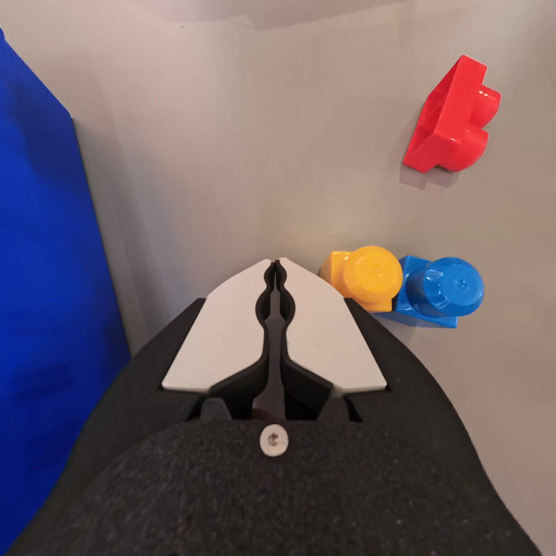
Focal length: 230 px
Q1. How far off is point (x=137, y=253) from whoever took this picture? Tell me briefly.
A1. From where the picture was taken, point (x=137, y=253) is about 16.7 centimetres away.

Q2. Distance between the blue block at (x=436, y=290) and the yellow block at (x=365, y=278) please
Tell me briefly.
A2. Straight-line distance, the blue block at (x=436, y=290) to the yellow block at (x=365, y=278): 3.2 centimetres.

Q3. Estimate depth: point (x=459, y=125). Tell me briefly.
A3. From where the picture was taken, point (x=459, y=125) is about 14.4 centimetres away.

Q4. How far apart are point (x=459, y=125) and point (x=27, y=429) in real space, point to point? Tell me briefly.
A4. A string stretched from point (x=459, y=125) to point (x=27, y=429) would measure 25.0 centimetres.

Q5. Calculate the distance from point (x=439, y=8) to point (x=1, y=516). Tell me briefly.
A5. The distance from point (x=439, y=8) to point (x=1, y=516) is 38.8 centimetres.

Q6. does the camera sit more than 10 centimetres from point (x=439, y=8)
A6. yes

